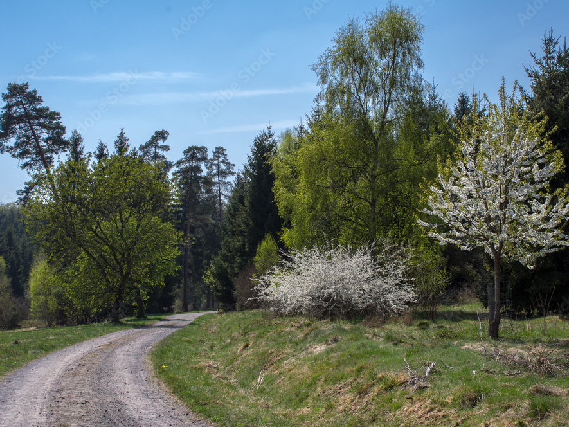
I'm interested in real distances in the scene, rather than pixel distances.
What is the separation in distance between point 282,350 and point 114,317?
17.8m

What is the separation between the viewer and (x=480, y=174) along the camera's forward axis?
977cm

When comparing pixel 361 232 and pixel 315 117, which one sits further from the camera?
pixel 315 117

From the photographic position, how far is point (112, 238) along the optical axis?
26.7m

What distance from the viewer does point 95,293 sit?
26.9 metres

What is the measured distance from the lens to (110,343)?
15.8 meters

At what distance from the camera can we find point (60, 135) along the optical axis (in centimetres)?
3665

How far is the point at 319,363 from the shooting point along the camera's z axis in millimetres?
9922

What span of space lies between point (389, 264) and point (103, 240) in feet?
60.4

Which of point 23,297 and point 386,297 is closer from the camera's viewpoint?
point 386,297

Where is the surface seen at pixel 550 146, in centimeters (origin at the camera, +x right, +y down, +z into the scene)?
(629, -158, 999)

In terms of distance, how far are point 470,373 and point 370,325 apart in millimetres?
6362

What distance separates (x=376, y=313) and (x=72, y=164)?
20.9m

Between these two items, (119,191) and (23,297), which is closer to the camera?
(119,191)

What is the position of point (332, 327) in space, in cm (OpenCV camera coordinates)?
(149, 351, 1290)

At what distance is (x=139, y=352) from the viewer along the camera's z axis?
14018 millimetres

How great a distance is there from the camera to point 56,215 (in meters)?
25.1

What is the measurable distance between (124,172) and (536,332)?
2502 centimetres

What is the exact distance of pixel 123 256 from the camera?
1063 inches

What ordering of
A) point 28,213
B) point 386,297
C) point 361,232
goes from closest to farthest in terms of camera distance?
point 386,297
point 361,232
point 28,213

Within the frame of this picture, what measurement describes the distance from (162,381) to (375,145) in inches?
548

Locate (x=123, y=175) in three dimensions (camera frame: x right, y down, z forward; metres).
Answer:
(-10.78, -2.56, 27.47)

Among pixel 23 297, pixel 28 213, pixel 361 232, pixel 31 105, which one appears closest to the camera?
pixel 361 232
